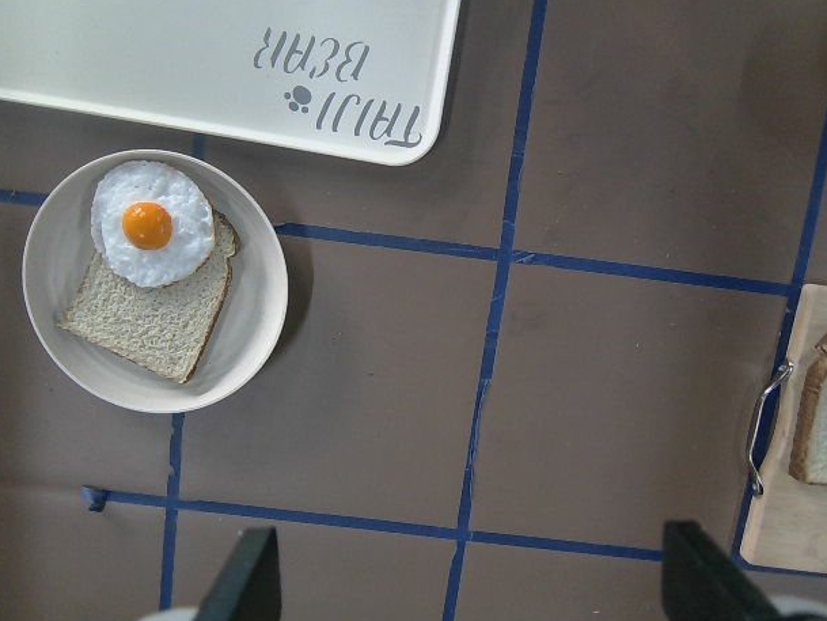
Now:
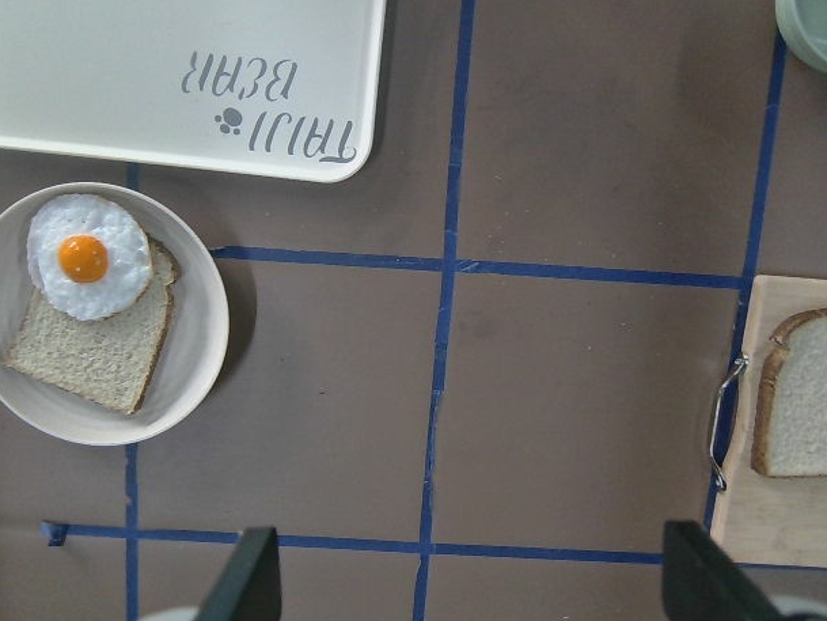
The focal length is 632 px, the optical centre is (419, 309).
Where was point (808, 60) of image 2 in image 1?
out of view
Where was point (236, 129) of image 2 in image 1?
[305, 108]
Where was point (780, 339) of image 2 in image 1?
[826, 347]
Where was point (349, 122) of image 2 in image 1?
[417, 108]
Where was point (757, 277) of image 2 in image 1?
[806, 286]
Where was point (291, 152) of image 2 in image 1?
[357, 134]
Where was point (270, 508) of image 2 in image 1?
[312, 487]
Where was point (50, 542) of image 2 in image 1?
[91, 507]
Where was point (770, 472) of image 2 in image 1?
[809, 478]
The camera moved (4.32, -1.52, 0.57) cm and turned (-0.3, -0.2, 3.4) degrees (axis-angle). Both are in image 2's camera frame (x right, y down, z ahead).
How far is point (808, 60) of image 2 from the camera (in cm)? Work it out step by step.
Same point in image 1: out of view, so can't triangulate
Estimated depth ≈ 45.5 cm
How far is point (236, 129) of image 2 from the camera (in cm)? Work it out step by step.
Same point in image 1: (305, 108)
Lens distortion: small
With the camera's turn undone = (305, 108) rotated by (0.3, 0.2, -3.4) degrees = (295, 112)
Disparity in x = 295 − 236 = 59 px
Pixels from centre = 295 − 419 = -124 px
Depth = (focal length × move right − pixels from centre × move ahead) / disparity = (632 × 4.32 − (-124) × 0.57) / 59 = (2730.24 − (-70.68)) / 59 = 2800.92 / 59 = 47.5 cm
